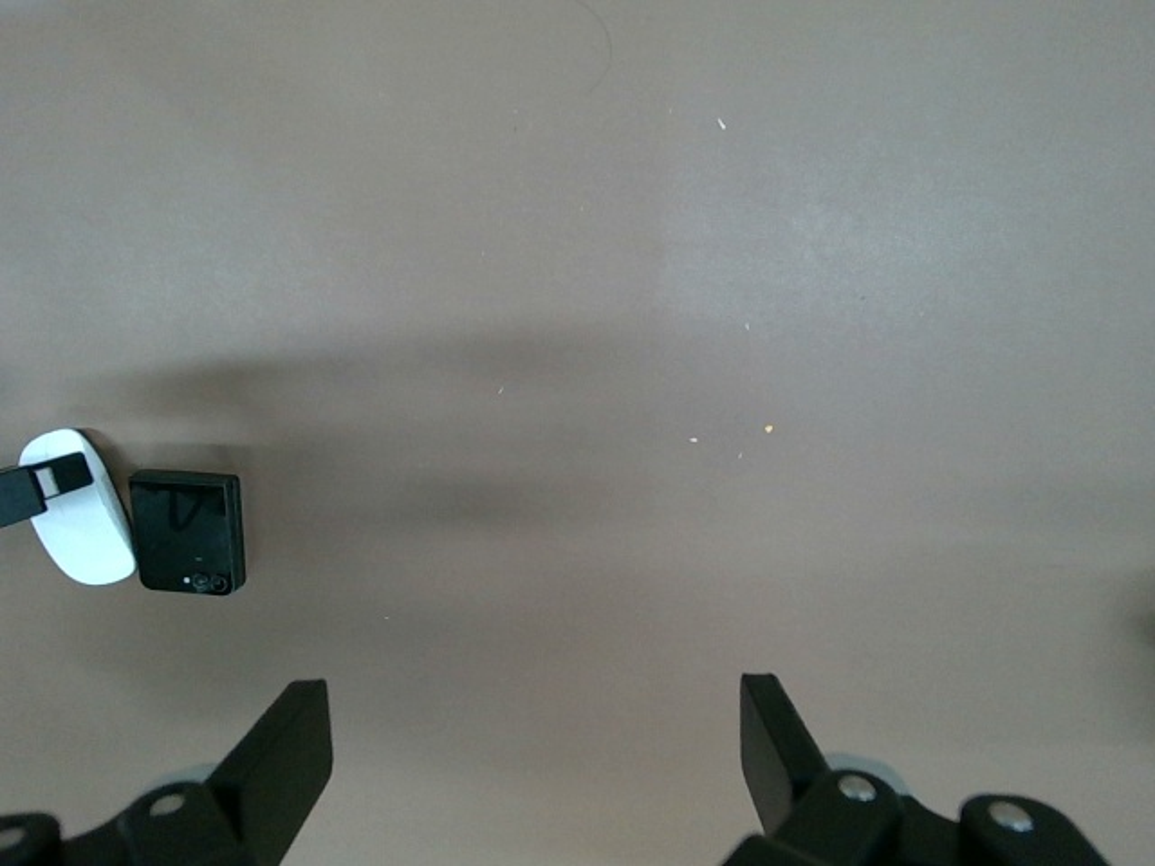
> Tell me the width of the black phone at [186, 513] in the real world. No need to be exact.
8 cm.
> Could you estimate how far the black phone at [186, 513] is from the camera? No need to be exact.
47 cm.
